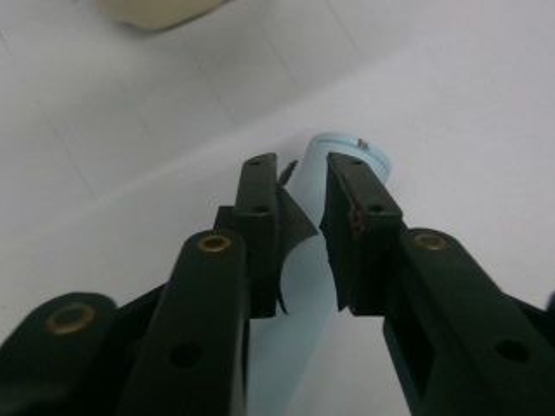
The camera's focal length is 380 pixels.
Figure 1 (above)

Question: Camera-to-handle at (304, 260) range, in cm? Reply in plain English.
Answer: The depth at the handle at (304, 260) is 10.7 cm.

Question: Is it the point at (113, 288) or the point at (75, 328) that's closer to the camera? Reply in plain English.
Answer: Of the point at (113, 288) and the point at (75, 328), the lower depth value goes to the point at (75, 328).

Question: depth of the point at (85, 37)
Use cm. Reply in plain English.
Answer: The image puts the point at (85, 37) at a depth of 14.8 cm.

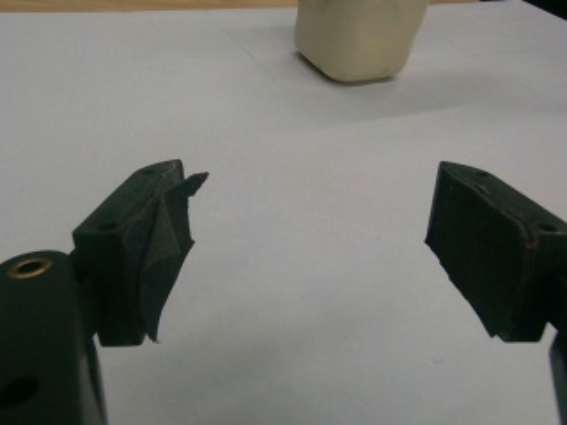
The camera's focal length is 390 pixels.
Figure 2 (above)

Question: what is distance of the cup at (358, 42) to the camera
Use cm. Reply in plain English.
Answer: From where the picture was taken, the cup at (358, 42) is about 28.4 cm away.

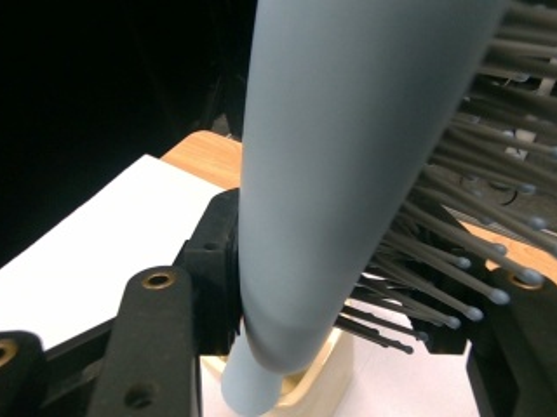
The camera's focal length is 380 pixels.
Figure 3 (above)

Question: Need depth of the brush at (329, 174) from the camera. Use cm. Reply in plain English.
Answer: The range from the camera to the brush at (329, 174) is 4.9 cm.

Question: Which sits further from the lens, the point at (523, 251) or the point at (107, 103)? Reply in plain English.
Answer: Comparing how far the point at (107, 103) and the point at (523, 251) are from the camera, the farther is the point at (107, 103).

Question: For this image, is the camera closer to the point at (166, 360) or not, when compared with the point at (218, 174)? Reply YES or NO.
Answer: YES

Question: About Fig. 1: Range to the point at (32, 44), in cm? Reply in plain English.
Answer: In camera coordinates, the point at (32, 44) has a depth of 14.5 cm.

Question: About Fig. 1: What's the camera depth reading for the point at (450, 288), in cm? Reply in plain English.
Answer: The distance between the lens and the point at (450, 288) is 6.4 cm.

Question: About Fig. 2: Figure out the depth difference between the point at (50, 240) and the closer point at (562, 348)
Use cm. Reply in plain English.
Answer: The offset in depth of the point at (50, 240) relative to the point at (562, 348) is 10.0 cm.

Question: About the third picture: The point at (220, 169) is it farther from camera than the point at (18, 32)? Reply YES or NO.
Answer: NO

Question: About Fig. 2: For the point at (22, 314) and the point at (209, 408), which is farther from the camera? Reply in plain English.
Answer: As for the point at (22, 314) and the point at (209, 408), the farther away is the point at (209, 408).

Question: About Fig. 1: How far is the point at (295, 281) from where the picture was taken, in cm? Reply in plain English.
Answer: The point at (295, 281) appears at a camera distance of 11.0 cm.

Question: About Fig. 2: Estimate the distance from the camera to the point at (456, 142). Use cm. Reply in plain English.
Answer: The range from the camera to the point at (456, 142) is 27.7 cm.

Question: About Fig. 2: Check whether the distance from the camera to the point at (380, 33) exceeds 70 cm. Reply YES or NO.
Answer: NO

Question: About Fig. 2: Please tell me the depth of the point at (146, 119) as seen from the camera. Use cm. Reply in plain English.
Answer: The point at (146, 119) is at a depth of 24.5 cm.

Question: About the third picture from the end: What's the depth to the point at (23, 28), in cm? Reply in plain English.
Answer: From where the picture was taken, the point at (23, 28) is about 14.5 cm away.

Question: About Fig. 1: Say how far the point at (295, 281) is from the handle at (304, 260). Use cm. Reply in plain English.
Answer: The distance separating the point at (295, 281) and the handle at (304, 260) is roughly 0.7 cm.

